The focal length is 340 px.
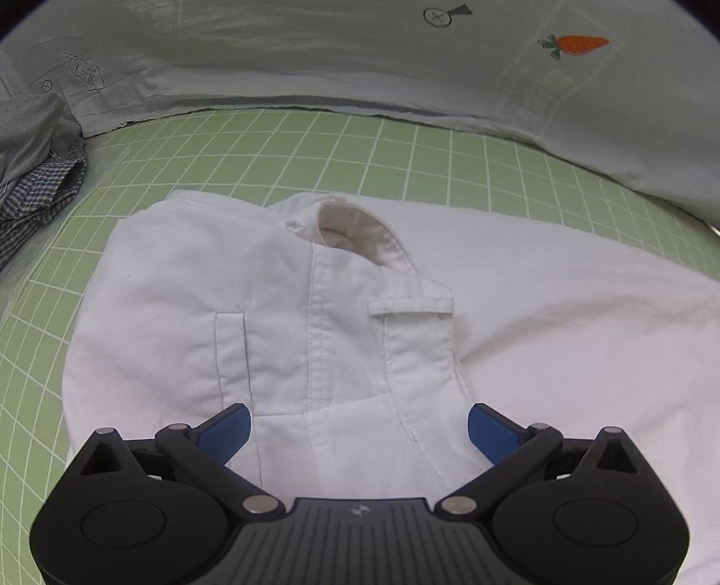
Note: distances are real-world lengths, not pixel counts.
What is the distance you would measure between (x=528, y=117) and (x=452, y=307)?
0.301m

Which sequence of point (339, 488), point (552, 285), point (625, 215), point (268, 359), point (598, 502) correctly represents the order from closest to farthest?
1. point (598, 502)
2. point (339, 488)
3. point (268, 359)
4. point (552, 285)
5. point (625, 215)

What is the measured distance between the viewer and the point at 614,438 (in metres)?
0.075

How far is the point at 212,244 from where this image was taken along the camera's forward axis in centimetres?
15.2

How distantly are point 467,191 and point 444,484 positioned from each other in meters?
0.243

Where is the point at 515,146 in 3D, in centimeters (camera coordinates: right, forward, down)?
(17.6, 30.9, -20.4)

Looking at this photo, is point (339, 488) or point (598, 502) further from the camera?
point (339, 488)

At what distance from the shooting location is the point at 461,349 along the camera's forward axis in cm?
18.6

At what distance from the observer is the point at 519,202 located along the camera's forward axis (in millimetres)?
269

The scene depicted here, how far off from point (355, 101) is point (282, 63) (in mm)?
107

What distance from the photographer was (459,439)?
0.152 metres

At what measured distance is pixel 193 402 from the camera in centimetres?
15.3

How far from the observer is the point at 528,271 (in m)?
0.214

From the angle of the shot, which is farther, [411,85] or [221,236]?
[411,85]

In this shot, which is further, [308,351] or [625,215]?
[625,215]

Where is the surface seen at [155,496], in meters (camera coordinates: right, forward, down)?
(-0.043, 0.056, 0.036)

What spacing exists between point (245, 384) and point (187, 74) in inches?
17.64

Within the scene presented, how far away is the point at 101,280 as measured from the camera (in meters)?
0.156

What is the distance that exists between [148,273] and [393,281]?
130mm

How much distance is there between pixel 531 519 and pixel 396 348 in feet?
0.412

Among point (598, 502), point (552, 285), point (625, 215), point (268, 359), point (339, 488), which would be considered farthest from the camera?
point (625, 215)

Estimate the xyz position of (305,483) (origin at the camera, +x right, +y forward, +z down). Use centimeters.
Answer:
(-2.5, 14.2, 7.1)

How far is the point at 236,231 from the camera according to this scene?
0.154m
